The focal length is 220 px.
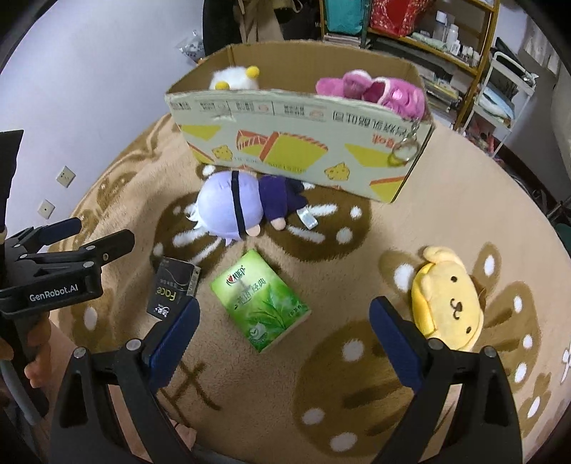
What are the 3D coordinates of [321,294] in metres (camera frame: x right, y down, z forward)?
(0.033, 0.053, 0.196)

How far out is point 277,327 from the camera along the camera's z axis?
0.158 m

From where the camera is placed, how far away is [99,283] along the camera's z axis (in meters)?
0.092

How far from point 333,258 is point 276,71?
0.258 metres

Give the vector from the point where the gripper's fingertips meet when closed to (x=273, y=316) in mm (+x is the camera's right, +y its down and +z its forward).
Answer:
(-10, 25, 32)

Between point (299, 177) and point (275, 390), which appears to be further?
point (299, 177)

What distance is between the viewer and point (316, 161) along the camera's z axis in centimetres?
19.9

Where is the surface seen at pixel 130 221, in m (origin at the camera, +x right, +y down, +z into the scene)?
(-0.219, -0.022, 0.256)

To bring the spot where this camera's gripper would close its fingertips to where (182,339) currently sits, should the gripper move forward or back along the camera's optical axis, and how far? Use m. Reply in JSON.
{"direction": "back", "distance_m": 0.046}

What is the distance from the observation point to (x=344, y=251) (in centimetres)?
20.8

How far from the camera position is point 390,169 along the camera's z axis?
172 mm

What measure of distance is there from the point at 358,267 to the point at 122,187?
0.390 meters

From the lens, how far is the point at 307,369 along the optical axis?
172 mm

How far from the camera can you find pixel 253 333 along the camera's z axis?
15.9 cm

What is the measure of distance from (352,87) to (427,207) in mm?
158

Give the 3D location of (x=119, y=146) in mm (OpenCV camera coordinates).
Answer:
(-877, -480, 848)

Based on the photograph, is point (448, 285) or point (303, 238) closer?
point (448, 285)

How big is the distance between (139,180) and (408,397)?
1.447ft

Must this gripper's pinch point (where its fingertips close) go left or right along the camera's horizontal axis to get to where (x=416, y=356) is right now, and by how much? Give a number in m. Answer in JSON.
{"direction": "right", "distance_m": 0.046}

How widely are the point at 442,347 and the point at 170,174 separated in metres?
0.328

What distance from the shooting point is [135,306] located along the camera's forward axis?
209mm

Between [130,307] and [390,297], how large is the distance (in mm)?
289

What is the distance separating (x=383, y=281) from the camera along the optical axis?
192 mm

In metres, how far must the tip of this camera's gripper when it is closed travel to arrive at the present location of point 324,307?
0.076

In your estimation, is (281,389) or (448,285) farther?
(281,389)

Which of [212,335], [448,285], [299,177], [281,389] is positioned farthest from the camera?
[299,177]

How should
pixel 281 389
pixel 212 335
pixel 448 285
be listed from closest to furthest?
1. pixel 448 285
2. pixel 281 389
3. pixel 212 335
